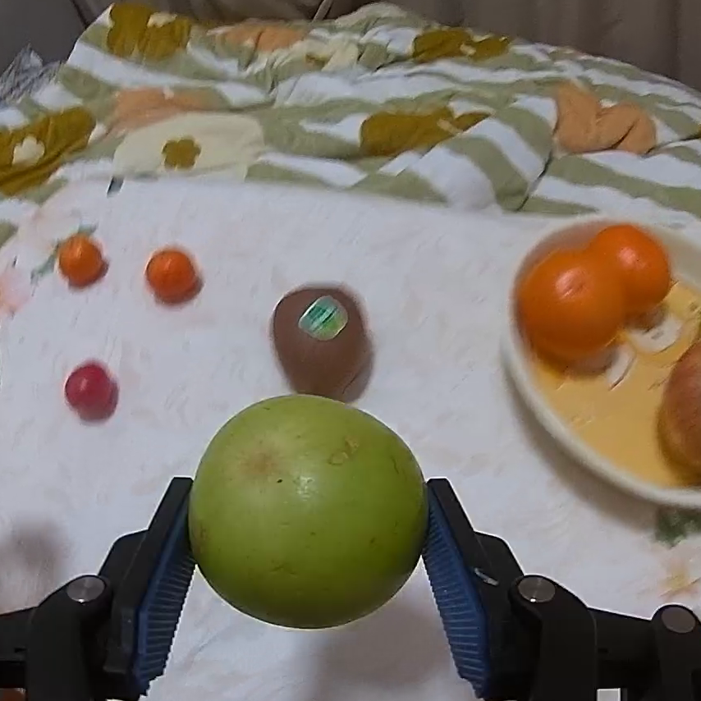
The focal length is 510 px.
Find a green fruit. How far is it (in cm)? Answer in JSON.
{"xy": [307, 514], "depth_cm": 8.6}
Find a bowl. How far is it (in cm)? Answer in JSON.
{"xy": [695, 262], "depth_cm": 26.3}
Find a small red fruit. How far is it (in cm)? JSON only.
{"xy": [89, 391], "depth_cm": 28.0}
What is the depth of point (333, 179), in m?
0.702
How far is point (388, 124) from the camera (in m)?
0.721
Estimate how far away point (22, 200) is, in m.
0.850
